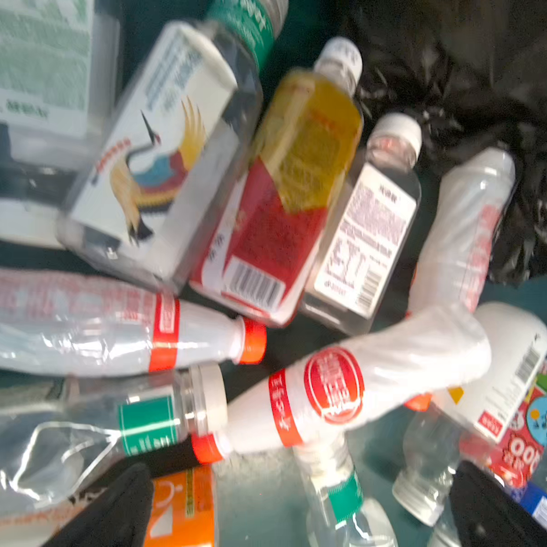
| the labelled bottle @ (252,272) - width (centimeters) | 5.5 |
| lens-to-labelled bottle @ (252,272) distance (centimeters) | 17.0 |
| the labelled bottle @ (252,272) maximum length (centimeters) | 18.4 |
